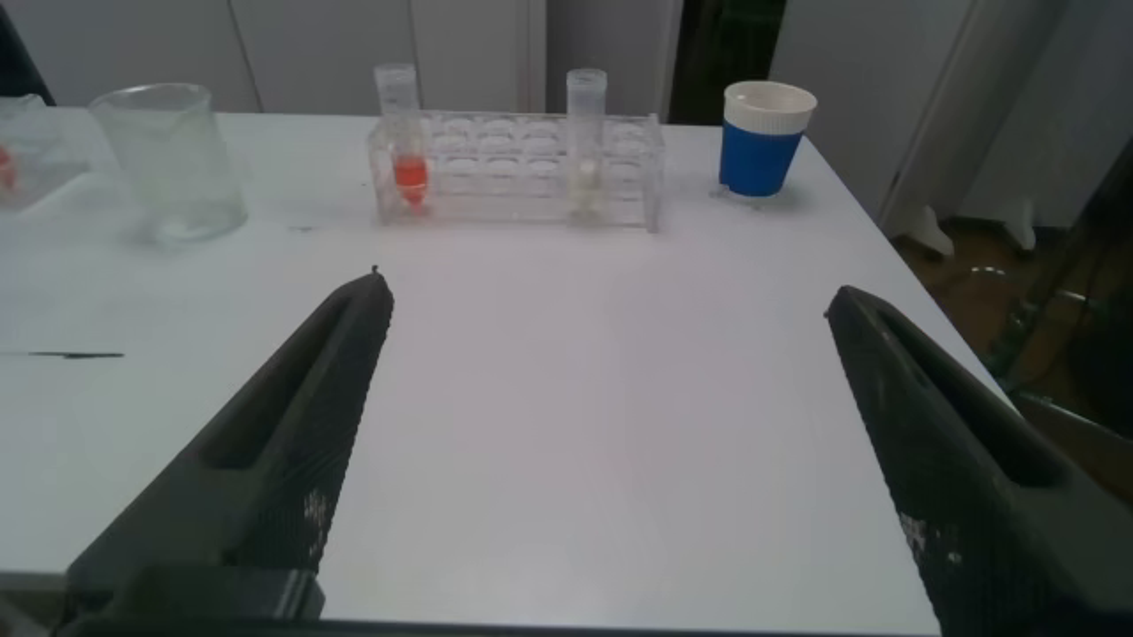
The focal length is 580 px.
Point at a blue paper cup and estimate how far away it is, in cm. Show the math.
Pixel: (769, 107)
Opposite edges: (763, 194), (771, 81)
Size in the image = √((771 - 763)² + (194 - 81)²) = 113 px
Real size ≈ 10.2 cm
Depth = focal length × real size / size in the image = 580 × 10.2 / 113 = 52.4 cm
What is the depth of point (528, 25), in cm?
102.8
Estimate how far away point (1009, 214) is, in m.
1.786
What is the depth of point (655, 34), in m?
1.137
